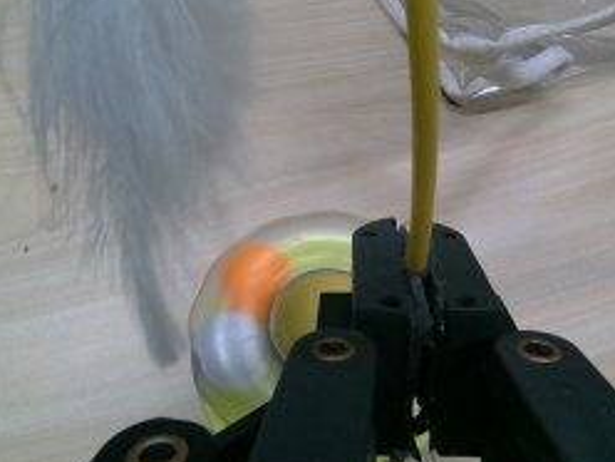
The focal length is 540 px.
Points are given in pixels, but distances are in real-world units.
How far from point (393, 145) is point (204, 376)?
16.0 centimetres

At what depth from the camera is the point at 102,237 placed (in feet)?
0.808

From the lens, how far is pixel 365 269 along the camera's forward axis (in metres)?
0.099

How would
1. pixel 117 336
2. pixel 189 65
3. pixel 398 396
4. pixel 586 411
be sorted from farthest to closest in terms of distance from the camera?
pixel 189 65 → pixel 117 336 → pixel 398 396 → pixel 586 411

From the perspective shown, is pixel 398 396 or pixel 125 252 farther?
pixel 125 252

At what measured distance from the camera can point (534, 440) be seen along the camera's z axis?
5.8 centimetres

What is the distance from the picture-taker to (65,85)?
11.54 inches

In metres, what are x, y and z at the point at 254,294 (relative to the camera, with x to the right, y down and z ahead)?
(-0.016, 0.020, 0.169)

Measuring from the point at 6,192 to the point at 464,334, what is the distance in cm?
24.2

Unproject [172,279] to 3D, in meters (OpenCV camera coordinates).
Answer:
(-0.057, 0.021, 0.236)

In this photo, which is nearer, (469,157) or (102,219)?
(102,219)

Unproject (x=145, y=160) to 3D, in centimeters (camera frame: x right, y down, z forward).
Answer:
(-7.8, -3.4, 26.8)

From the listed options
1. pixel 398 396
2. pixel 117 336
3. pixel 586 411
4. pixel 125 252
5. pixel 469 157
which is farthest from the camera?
pixel 469 157

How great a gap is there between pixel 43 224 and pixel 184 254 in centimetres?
6.5

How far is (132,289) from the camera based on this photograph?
0.766 ft

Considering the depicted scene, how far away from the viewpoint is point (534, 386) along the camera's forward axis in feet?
0.209

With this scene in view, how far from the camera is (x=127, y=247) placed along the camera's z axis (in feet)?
0.800

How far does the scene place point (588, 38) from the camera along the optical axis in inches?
12.37

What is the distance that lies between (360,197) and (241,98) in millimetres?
87

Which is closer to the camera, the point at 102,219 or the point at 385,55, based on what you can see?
the point at 102,219

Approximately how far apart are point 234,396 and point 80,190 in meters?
0.147

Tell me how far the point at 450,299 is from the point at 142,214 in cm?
19.5

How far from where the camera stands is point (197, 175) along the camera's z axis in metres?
0.264
